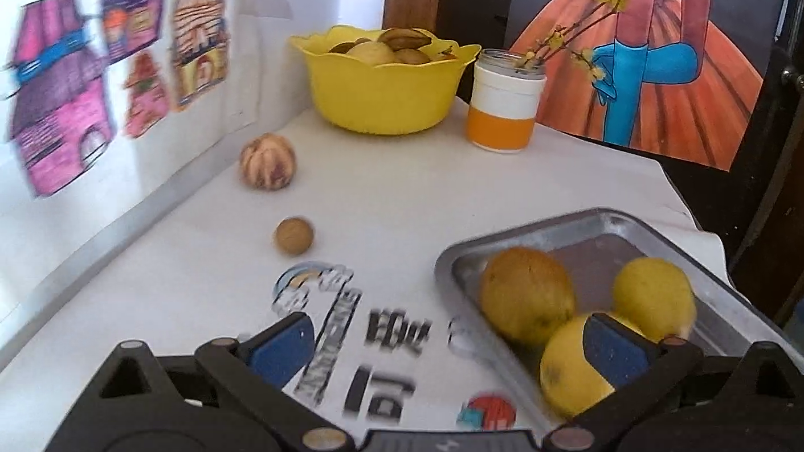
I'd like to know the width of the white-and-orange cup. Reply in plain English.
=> Best guess: 7.3 cm.
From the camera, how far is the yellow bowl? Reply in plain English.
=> Roughly 40.5 cm.
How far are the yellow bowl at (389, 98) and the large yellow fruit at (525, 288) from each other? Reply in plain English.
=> Roughly 26.2 cm.
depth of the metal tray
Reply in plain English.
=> Close to 33.2 cm.
